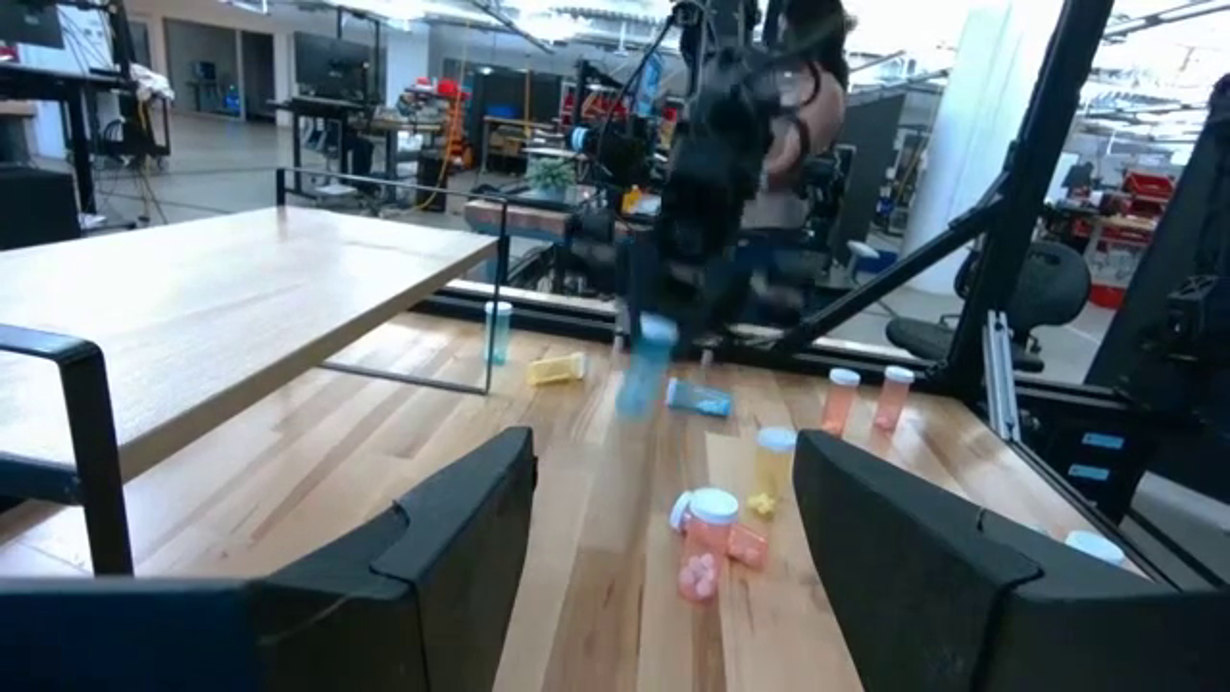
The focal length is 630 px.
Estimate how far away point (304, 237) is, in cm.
43.3
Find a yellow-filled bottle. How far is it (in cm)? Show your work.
Position in the image: (548, 371)
Edges: (526, 376), (585, 364)
Size in pixels = √((585 - 526)² + (376 - 364)²) = 60 px
True size ≈ 6.1 cm
Depth = focal length · true size / size in pixels = 630 · 6.1 / 60 = 64.0 cm
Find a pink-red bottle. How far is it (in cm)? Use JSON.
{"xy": [744, 550], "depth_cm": 39.6}
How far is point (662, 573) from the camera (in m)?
0.373
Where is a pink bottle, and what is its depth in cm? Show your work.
Position in the image: (898, 377)
Edges: (886, 431), (901, 367)
Size in pixels = √((901 - 886)² + (431 - 367)²) = 66 px
True size ≈ 6.6 cm
Depth = focal length · true size / size in pixels = 630 · 6.6 / 66 = 63.0 cm
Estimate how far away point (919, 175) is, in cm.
397.1
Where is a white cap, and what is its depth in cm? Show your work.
Position in the image: (715, 506)
Edges: (690, 506), (738, 506)
Size in pixels = 738 - 690 = 48 px
True size ≈ 2.8 cm
Depth = focal length · true size / size in pixels = 630 · 2.8 / 48 = 36.8 cm
